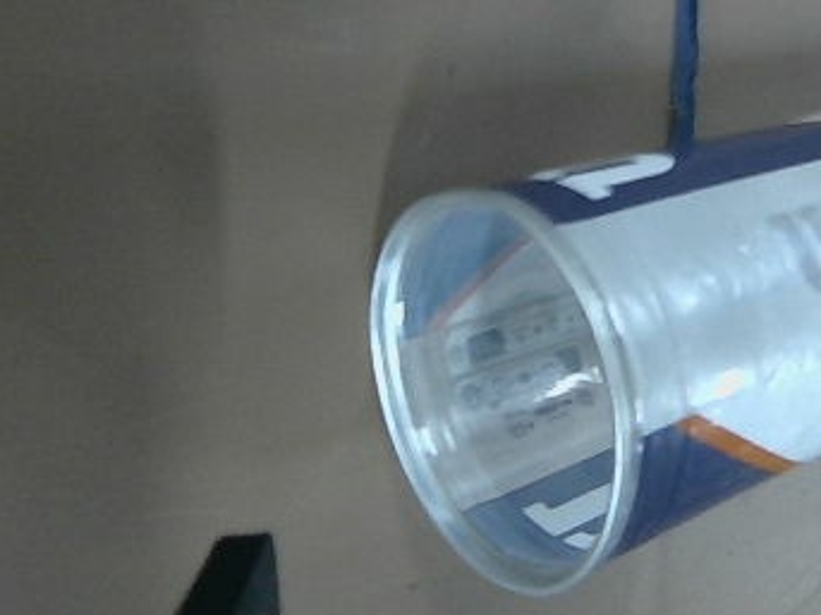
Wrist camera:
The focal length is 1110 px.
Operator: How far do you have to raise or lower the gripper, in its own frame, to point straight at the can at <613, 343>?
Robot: 0.9 inches up
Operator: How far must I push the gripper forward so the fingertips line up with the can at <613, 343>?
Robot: 1.0 inches
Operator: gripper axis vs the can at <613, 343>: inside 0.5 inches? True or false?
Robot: false
